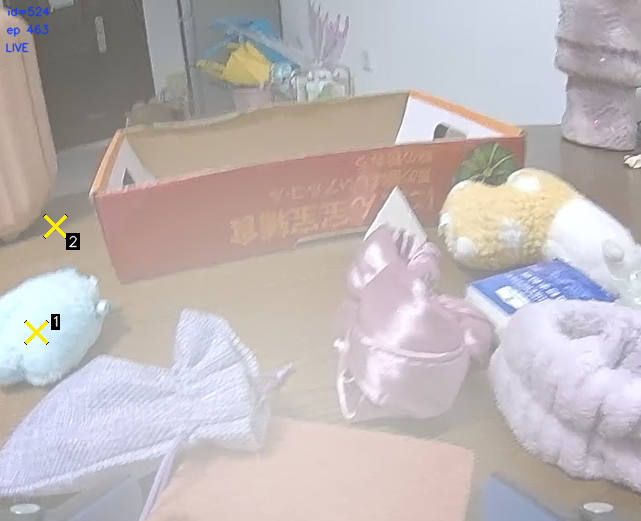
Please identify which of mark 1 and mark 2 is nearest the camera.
Mark 1 sits closer.
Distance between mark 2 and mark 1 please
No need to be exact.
Just about 11 inches.
